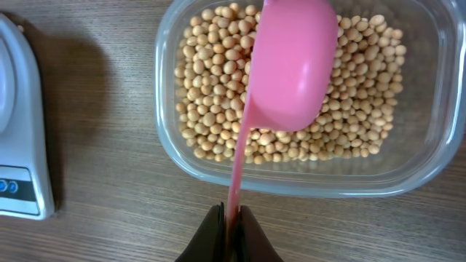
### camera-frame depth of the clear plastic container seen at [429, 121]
Roughly 12.1 cm

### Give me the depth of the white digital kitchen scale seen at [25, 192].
Roughly 24.2 cm

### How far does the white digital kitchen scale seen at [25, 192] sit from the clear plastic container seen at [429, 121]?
Roughly 34.5 cm

